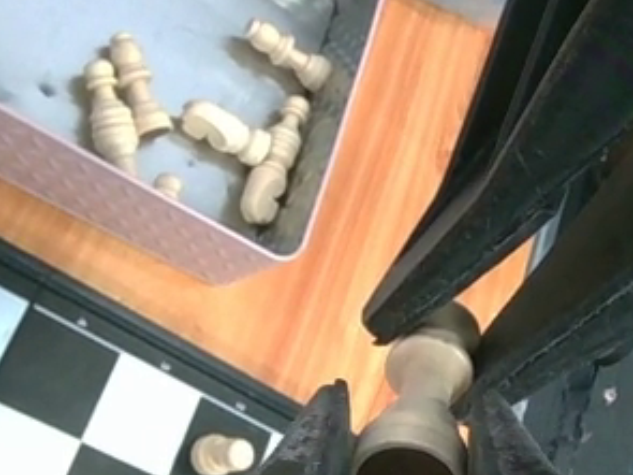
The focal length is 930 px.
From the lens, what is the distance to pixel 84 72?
0.38 m

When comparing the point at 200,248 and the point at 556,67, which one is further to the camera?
the point at 200,248

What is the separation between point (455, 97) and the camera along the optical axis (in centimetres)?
51.4

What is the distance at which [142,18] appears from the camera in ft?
1.34

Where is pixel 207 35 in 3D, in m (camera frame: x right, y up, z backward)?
(-0.047, 0.088, -0.425)

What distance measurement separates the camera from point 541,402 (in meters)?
0.50

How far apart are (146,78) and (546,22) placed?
0.861ft

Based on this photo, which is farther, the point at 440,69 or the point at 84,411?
the point at 440,69

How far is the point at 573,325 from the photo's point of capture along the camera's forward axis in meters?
0.14

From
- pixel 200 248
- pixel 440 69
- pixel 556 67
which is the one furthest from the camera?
pixel 440 69

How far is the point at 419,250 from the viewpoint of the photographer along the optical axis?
0.16 meters

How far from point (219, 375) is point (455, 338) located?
222mm

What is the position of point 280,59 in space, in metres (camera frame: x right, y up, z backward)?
(-0.015, 0.080, -0.430)

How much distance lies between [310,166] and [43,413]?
0.491 feet

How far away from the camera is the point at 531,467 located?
0.10 m

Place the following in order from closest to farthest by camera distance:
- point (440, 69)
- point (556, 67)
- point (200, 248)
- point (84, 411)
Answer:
point (556, 67) < point (84, 411) < point (200, 248) < point (440, 69)

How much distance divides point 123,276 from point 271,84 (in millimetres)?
117

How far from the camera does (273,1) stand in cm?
44.9

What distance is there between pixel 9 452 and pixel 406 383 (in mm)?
211

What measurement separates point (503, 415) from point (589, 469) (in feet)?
1.36

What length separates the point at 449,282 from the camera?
149mm

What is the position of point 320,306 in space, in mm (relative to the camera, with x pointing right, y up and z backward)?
(3, -32, -431)
